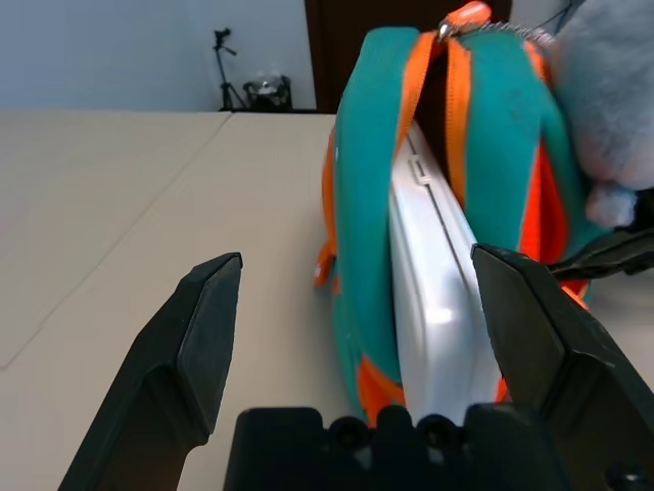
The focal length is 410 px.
Relative to the camera, point (565, 163) sits at a depth of 7 inches.
Relative to the camera, point (82, 177) sits at a depth of 24 inches.
Relative to the camera, point (325, 263) sits at a depth of 15 inches.
